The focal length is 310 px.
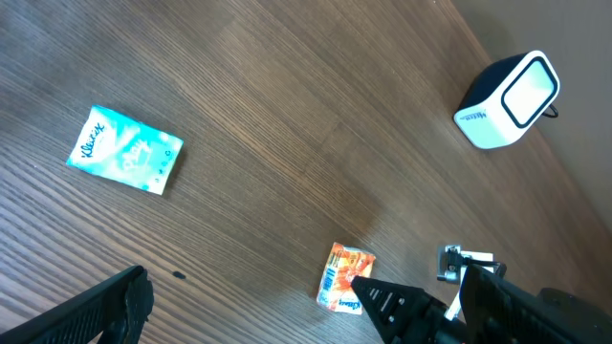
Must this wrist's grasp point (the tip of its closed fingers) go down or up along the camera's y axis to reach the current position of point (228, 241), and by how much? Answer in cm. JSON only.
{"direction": "down", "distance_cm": 3.7}

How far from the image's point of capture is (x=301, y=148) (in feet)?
1.173

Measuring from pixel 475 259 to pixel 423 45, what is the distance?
0.985ft

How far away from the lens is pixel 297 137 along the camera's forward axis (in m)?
0.355

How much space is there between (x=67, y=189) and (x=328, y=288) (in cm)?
27.1

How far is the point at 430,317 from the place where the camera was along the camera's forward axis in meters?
0.291

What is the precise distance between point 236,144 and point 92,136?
0.126 m

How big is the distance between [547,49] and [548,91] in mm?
79

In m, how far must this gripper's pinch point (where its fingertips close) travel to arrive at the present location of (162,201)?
0.239

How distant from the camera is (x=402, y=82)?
16.74 inches

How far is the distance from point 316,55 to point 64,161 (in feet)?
0.895

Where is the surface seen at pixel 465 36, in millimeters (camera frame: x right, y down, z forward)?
(249, -214, 483)

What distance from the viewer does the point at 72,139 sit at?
0.856ft

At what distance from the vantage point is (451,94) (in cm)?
46.9

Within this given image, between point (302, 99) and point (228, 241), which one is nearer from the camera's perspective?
point (228, 241)

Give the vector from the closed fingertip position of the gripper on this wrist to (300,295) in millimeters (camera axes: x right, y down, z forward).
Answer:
(-6, 108, 262)

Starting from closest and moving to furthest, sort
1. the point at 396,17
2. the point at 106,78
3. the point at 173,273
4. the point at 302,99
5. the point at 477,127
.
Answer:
1. the point at 106,78
2. the point at 173,273
3. the point at 302,99
4. the point at 396,17
5. the point at 477,127

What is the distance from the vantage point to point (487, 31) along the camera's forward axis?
0.489 m

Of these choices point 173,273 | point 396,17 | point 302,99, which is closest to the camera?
point 173,273

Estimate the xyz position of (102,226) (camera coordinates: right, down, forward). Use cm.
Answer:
(-18.0, 4.8, 27.1)

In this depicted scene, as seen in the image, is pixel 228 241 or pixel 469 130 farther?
pixel 469 130

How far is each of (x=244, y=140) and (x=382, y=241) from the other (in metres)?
0.222

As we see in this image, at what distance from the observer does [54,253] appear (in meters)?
0.256

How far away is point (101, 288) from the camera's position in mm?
76

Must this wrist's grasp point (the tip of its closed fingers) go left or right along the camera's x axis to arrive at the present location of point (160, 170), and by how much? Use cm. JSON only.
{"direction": "left", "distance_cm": 12.5}

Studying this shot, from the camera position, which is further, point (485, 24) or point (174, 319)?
point (485, 24)

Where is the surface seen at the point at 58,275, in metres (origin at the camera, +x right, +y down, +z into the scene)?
(-0.208, 0.086, 0.257)
